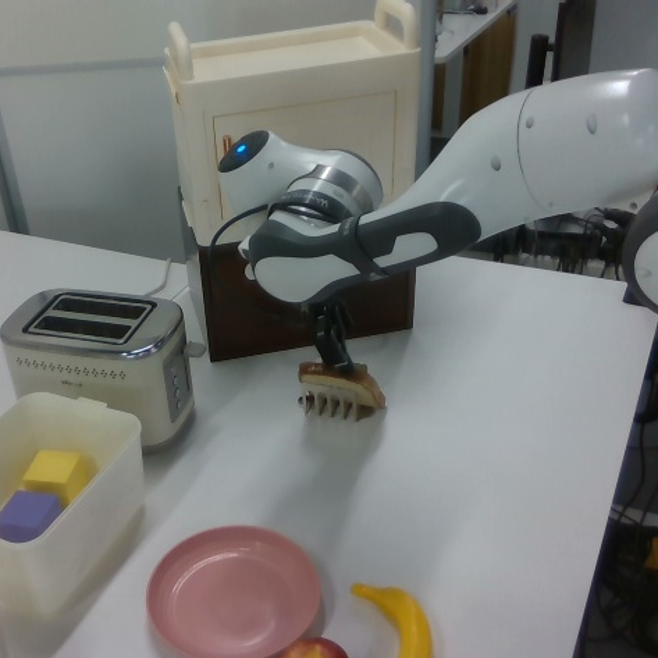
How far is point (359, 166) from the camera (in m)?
0.899
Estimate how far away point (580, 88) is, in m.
0.665
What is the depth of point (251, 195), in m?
0.933
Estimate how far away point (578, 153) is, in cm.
65.7
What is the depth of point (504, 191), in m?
0.715
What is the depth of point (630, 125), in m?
0.630
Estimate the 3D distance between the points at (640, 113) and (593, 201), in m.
0.080
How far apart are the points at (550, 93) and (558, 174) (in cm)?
6.8
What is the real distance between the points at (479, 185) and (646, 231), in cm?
15.4
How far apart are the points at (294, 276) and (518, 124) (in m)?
0.259
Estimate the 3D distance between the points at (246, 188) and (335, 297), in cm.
20.3
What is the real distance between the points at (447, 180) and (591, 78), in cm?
13.5
